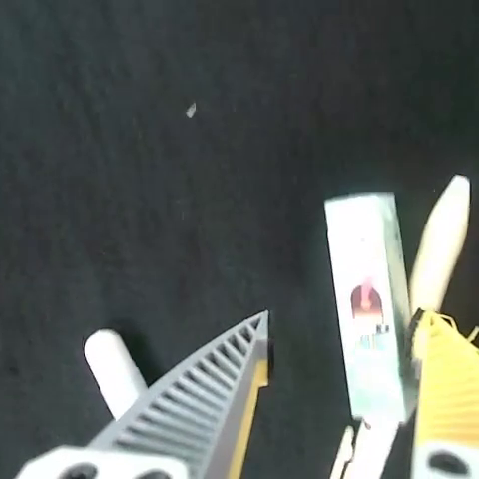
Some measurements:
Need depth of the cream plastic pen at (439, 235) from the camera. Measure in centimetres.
13.6 cm.
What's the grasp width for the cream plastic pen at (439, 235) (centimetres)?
1.2 cm.
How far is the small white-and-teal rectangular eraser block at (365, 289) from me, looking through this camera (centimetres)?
13.1 cm.
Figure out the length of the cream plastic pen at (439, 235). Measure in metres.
0.042 m.
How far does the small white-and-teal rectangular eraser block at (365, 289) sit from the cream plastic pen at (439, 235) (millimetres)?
28 mm.
